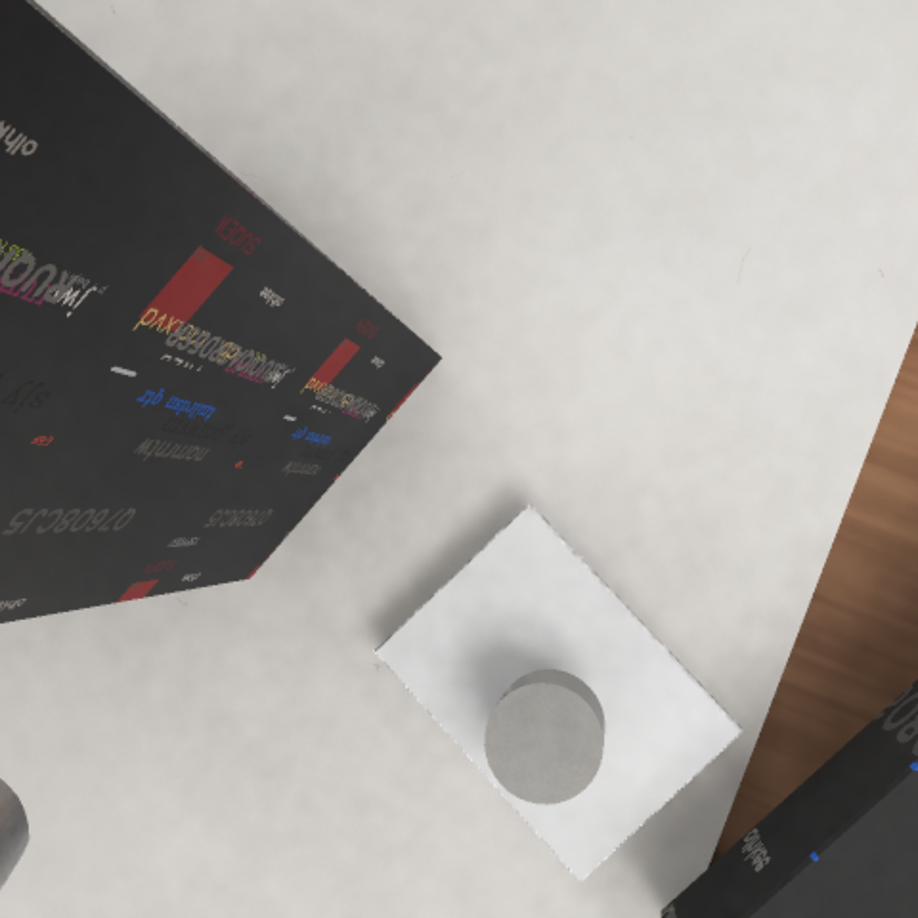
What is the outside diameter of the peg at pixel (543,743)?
24 mm

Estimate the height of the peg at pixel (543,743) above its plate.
16 mm

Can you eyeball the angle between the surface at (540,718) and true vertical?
90°

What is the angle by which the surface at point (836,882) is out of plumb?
90°

